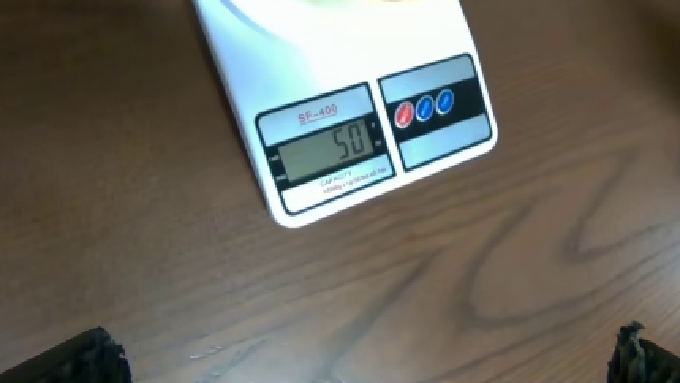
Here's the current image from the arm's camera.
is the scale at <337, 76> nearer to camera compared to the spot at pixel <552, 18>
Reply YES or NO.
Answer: YES
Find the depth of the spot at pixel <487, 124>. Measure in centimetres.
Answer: 31.9
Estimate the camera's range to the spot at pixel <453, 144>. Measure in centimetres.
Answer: 31.0
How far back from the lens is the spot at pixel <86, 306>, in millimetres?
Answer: 251
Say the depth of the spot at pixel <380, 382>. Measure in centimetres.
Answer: 29.6
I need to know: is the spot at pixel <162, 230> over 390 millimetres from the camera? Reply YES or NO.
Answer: NO
